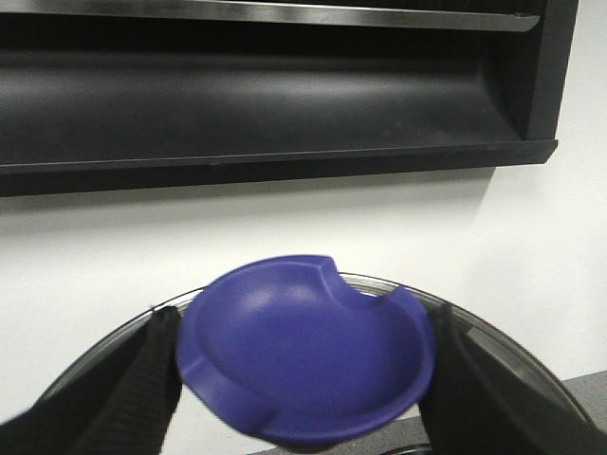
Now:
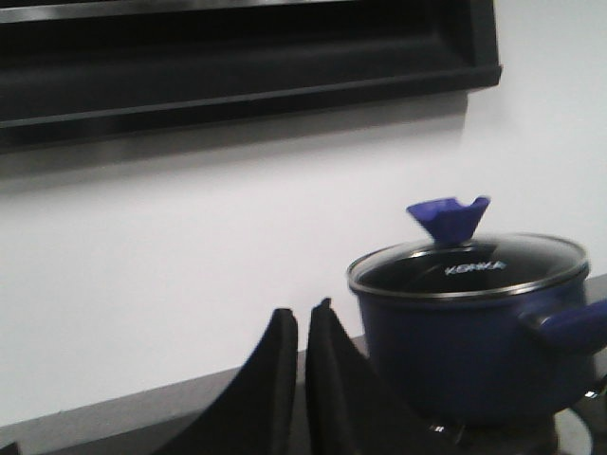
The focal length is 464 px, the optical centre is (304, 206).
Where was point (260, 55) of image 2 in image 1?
[240, 85]
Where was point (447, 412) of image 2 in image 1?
out of view
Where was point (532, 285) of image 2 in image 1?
out of view
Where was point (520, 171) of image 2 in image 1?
[538, 252]
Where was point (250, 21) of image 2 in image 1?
[232, 33]
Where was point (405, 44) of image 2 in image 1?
[438, 88]
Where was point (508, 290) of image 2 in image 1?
out of view
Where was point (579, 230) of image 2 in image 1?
[584, 321]
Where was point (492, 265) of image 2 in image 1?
out of view
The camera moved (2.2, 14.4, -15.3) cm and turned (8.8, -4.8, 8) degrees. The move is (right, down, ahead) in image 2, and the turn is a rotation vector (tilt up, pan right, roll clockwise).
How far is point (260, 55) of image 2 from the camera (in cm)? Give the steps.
Match in image 1: (240, 85)
Lens distortion: small
Corrected for the turn = (240, 85) rotated by (-8.8, 4.8, -8) degrees = (270, 166)
Parallax in y = 166 - 55 = 111 px
Pixels from centre = 166 - 206 = -40 px
Depth = (focal length * move down - pixels from centre * move ahead) / parallax = (464 * 14.4 - (-40) * (-15.3)) / 111 = (6681.6 - 612) / 111 = 6069.6 / 111 = 54.7 cm
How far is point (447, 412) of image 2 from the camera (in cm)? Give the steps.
Match in image 1: out of view, so can't triangulate
Depth ~ 29.0 cm
